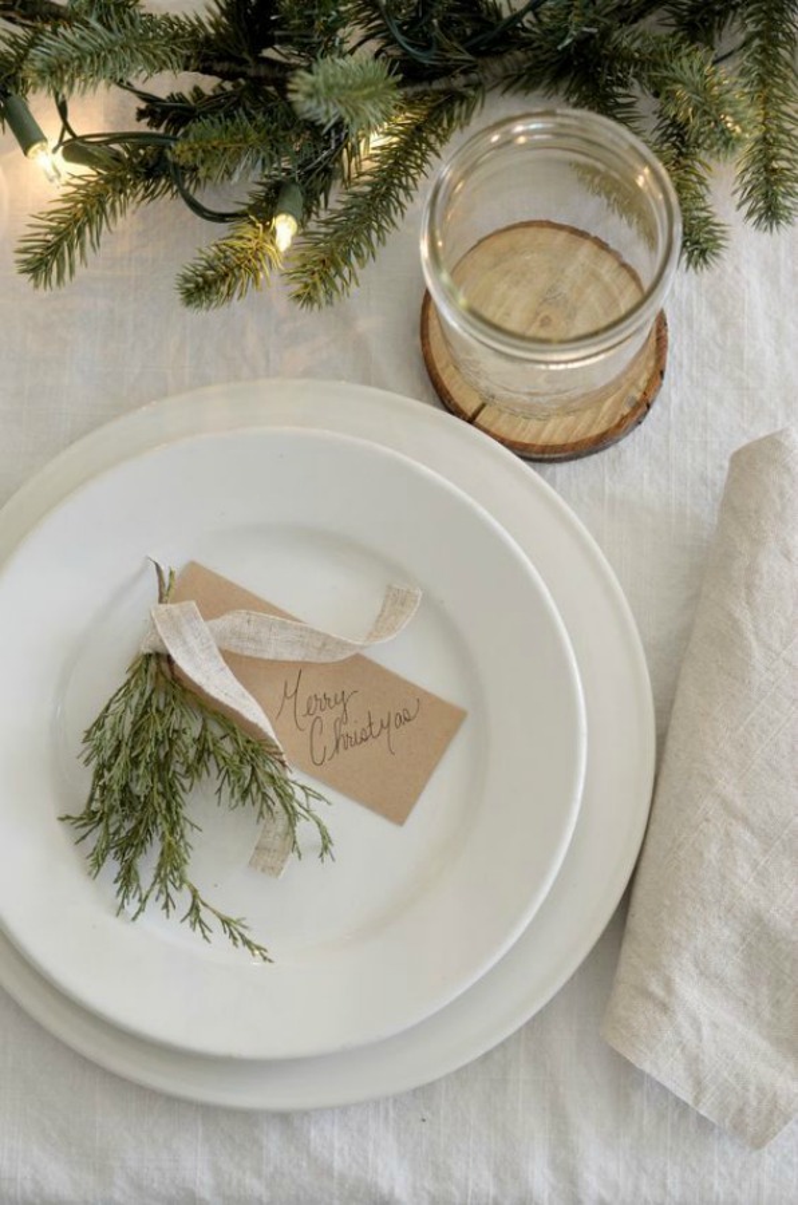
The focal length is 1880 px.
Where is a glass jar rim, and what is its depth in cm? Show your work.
Pixel: (592, 146)
Opposite edges: (496, 350), (603, 117)
Size in the image = sqrt((603 - 496)^2 + (350 - 117)^2) = 256 px
True size ≈ 9.4 cm
Depth = focal length * true size / size in the image = 1880 * 9.4 / 256 = 69.0 cm
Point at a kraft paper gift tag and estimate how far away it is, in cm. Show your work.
Pixel: (336, 711)
Opposite edges: (176, 585), (427, 781)
Size in the image = sqrt((427 - 176)^2 + (781 - 585)^2) = 318 px
True size ≈ 12.4 cm
Depth = focal length * true size / size in the image = 1880 * 12.4 / 318 = 73.3 cm
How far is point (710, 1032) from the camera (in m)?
0.716
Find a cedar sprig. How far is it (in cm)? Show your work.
Pixel: (161, 785)
Opposite edges: (158, 571), (209, 940)
Size in the image = sqrt((209 - 158)^2 + (940 - 571)^2) = 373 px
True size ≈ 14.2 cm
Depth = focal length * true size / size in the image = 1880 * 14.2 / 373 = 71.6 cm
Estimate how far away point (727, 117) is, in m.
0.683
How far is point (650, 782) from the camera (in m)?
0.724
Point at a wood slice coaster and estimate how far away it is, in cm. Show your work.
Pixel: (549, 307)
Opposite edges: (517, 226), (584, 454)
Size in the image = sqrt((584 - 517)^2 + (454 - 226)^2) = 238 px
True size ≈ 9.4 cm
Depth = focal length * true size / size in the image = 1880 * 9.4 / 238 = 74.3 cm
